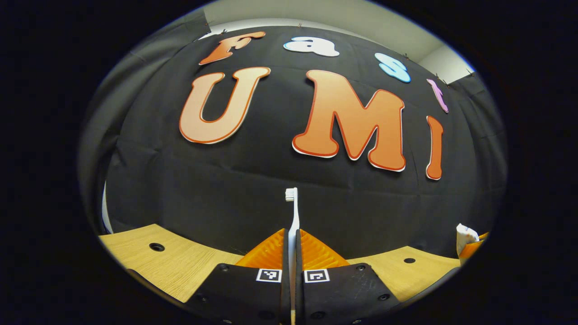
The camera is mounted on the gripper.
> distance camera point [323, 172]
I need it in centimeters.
The camera is 37.2 cm from point [323, 172].
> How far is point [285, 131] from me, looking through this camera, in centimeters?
37.1 cm, roughly.
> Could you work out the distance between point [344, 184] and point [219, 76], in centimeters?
approx 58.5 cm
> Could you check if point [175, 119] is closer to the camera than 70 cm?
Yes.
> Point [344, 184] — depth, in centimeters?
37.5 cm.
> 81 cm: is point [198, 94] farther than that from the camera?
No.
